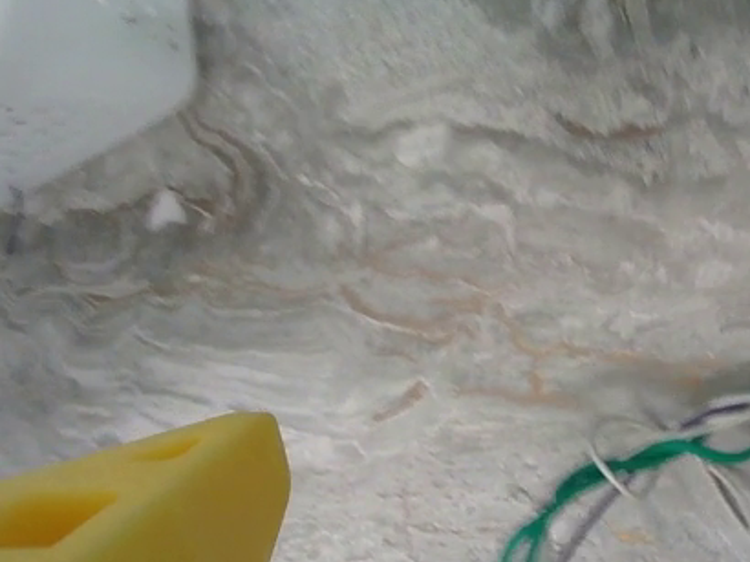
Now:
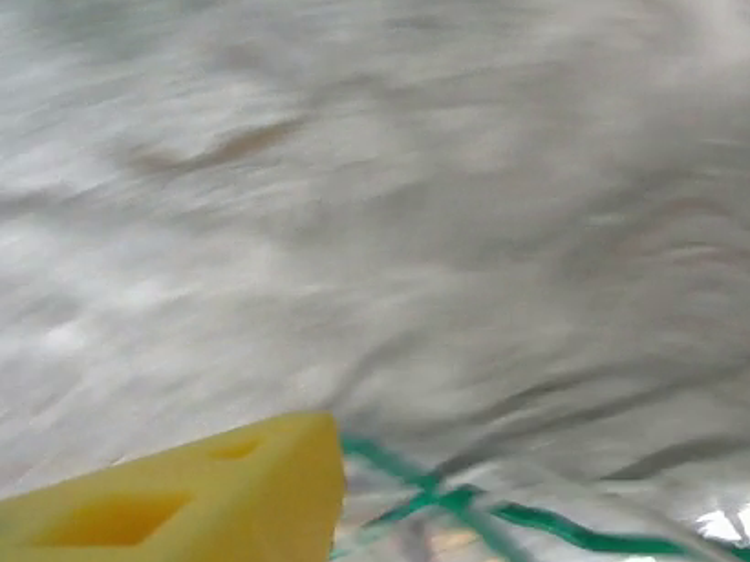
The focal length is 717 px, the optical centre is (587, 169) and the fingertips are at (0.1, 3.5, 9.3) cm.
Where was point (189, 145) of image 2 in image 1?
[604, 126]
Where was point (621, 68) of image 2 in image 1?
out of view
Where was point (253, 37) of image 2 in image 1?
[655, 79]
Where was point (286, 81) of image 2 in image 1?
[666, 105]
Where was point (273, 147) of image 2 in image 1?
[650, 138]
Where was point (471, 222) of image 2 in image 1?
[748, 203]
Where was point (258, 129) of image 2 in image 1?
[643, 126]
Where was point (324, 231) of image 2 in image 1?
[666, 188]
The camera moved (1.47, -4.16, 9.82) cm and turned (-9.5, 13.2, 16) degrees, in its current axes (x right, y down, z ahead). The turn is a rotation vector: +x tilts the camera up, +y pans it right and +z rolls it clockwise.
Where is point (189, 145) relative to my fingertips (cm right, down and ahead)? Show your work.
In image 1: (604, 126)
Lens distortion: small
With the camera's turn undone = (604, 126) rotated by (9.5, -13.2, -16) degrees = (406, 24)
Disparity in x = 406 − 189 = 217 px
Pixels from centre = 406 − 587 = -181 px
Depth = (focal length × move right − pixels from centre × move ahead) ÷ disparity = (717 × 1.47 − (-181) × 9.82) ÷ 217 = (1053.99 − (-1777.42)) ÷ 217 = 2831.41 ÷ 217 = 13.0 cm
Right of the camera = (x − centre x) × depth ÷ focal length = (189 − 587) × 13.0 ÷ 717 = -7.2 cm
Down from the camera = (y − centre y) × depth ÷ focal length = (145 − 169) × 13.0 ÷ 717 = -0.4 cm
Offset = (right, down, depth) − fingertips = (-7.2, -0.4, 13.0) − (0.1, 3.5, 9.3) = (-7.3, -3.9, 3.7) cm
Between the fingers? no
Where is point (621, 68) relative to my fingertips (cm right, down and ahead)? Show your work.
In image 1: out of view, so can't triangulate
Depth by eye ≈ 11.6 cm
Right of the camera = (x − centre x) × depth ÷ focal length = (621 − 587) × 11.6 ÷ 717 = 0.6 cm
Down from the camera = (y − centre y) × depth ÷ focal length = (68 − 169) × 11.6 ÷ 717 = -1.6 cm
Offset = (right, down, depth) − fingertips = (0.6, -1.6, 11.6) − (0.1, 3.5, 9.3) = (0.5, -5.1, 2.3) cm
Between the fingers? no
